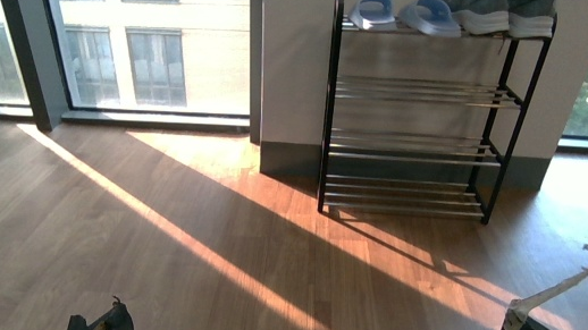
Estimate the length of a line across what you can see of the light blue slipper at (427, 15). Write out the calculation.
True span ≈ 12.2 cm
Opposite edges: (399, 12), (452, 18)
Span in pixels = √((452 − 399)² + (18 − 12)²) = 53 px
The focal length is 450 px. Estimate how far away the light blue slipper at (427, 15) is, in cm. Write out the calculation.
Distance from the camera = focal length × true span / span in pixels = 450 × 12.2 / 53 = 103.6 cm
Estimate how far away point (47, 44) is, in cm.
163.1
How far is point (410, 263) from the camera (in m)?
1.048
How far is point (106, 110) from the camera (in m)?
1.789
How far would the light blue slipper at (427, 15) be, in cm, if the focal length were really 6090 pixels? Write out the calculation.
Distance from the camera = focal length × true span / span in pixels = 6090 × 12.2 / 53 = 1401.8 cm
